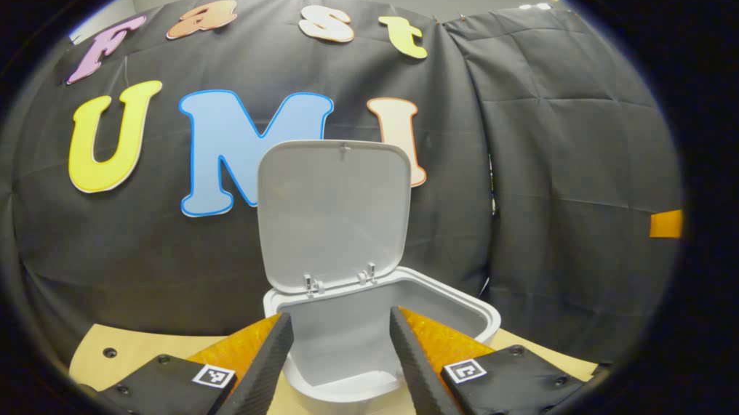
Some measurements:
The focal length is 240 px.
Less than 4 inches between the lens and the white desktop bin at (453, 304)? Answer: no
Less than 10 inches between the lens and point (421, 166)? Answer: no
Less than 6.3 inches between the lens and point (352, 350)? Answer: no
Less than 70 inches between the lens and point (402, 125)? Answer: yes
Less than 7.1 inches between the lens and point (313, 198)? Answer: no
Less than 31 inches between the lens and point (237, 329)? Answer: yes
